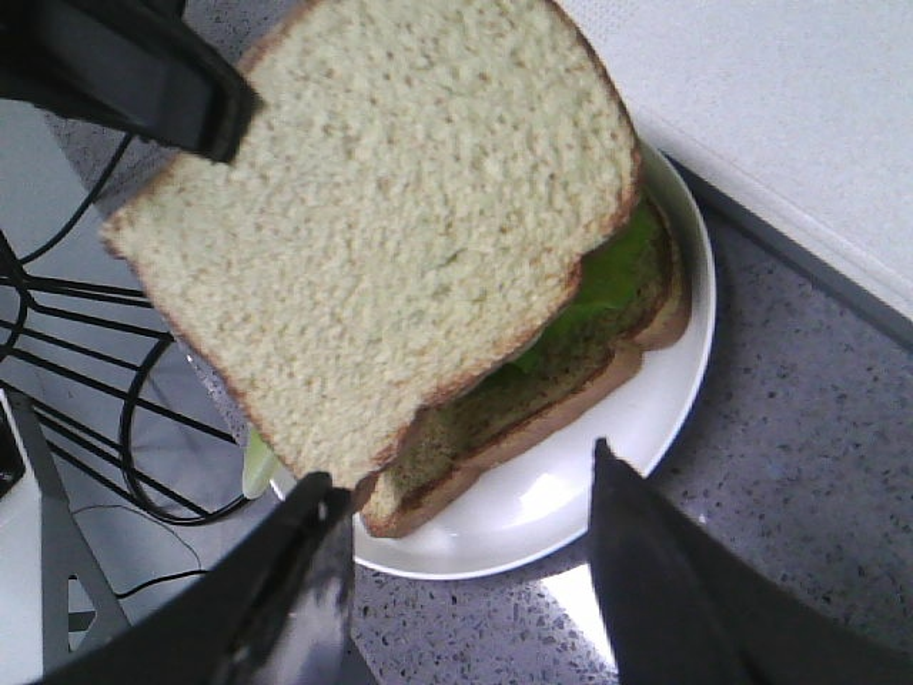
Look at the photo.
fingertip-to-plate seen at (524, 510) distance:
0.12 m
